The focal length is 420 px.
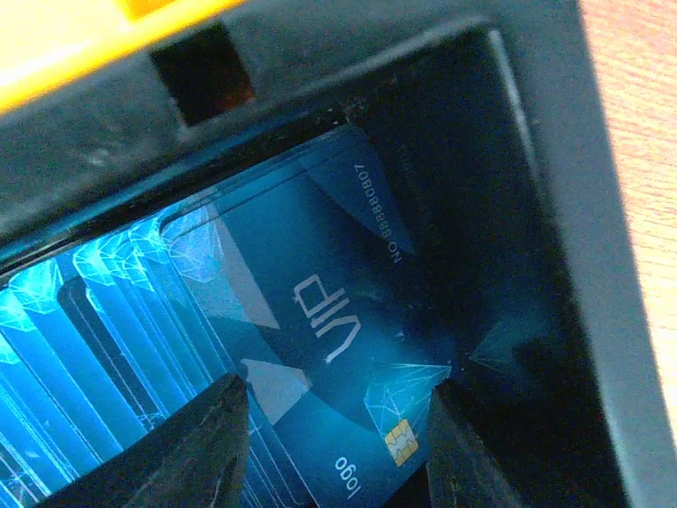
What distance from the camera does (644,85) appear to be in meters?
0.124

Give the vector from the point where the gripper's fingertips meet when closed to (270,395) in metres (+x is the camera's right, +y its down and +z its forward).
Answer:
(-0.022, 0.010, 0.027)

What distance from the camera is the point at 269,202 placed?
0.367ft

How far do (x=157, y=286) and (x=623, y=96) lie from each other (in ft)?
0.481

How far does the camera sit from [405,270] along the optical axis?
0.411 feet

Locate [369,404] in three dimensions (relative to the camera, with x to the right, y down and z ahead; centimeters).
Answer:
(1.0, 4.8, 13.1)

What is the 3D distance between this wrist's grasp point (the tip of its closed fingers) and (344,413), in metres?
0.039

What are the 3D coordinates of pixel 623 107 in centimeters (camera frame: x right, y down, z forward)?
(8.7, -4.4, 12.4)

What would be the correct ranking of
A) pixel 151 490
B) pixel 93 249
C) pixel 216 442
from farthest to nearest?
1. pixel 93 249
2. pixel 216 442
3. pixel 151 490

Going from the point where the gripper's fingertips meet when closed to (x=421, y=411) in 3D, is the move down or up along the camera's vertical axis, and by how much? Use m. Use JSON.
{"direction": "down", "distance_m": 0.020}

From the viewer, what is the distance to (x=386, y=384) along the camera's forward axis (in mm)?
131

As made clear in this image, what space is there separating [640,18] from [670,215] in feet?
0.203

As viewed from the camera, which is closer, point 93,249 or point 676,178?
point 93,249

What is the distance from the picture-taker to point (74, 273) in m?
0.107

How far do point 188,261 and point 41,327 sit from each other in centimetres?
4.4

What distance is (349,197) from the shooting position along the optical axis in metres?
0.117

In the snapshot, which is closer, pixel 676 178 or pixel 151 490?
pixel 151 490

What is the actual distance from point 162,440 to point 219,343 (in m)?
0.056

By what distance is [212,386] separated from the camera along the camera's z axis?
82 millimetres

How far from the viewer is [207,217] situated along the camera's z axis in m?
0.109

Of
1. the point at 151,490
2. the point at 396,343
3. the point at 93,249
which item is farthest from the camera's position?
the point at 396,343

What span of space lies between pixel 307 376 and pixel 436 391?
44 millimetres

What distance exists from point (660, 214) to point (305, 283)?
0.119 metres

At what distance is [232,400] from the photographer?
0.274 feet

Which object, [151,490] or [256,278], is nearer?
[151,490]

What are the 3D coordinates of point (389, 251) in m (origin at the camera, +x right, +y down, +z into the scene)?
(0.015, 0.000, 0.123)

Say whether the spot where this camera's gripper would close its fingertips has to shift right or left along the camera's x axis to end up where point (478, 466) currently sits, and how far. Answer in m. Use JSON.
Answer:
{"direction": "right", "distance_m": 0.021}
